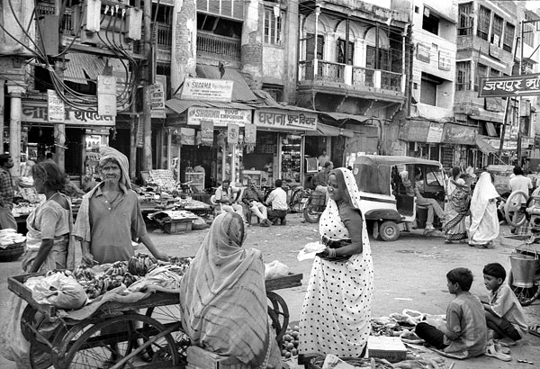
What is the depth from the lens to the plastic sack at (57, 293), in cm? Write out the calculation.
Edges: (34, 283), (88, 298)
True size parallel to the image plane ≈ 36.3 cm
Apparent size = √((88 - 34)² + (298 - 283)²) = 56 px
Focal length ≈ 560 px
Depth = focal length · true size / apparent size = 560 · 36.3 / 56 = 363.0 cm
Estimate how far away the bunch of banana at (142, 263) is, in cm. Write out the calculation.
Edges: (127, 263), (157, 263)
True size parallel to the image plane ≈ 23.4 cm
Apparent size = 157 - 127 = 30 px
Depth = focal length · true size / apparent size = 560 · 23.4 / 30 = 436.8 cm
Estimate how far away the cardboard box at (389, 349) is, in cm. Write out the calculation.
Edges: (367, 347), (407, 350)
True size parallel to the image plane ≈ 36.0 cm
Apparent size = √((407 - 367)² + (350 - 347)²) = 40 px
Depth = focal length · true size / apparent size = 560 · 36.0 / 40 = 504.0 cm
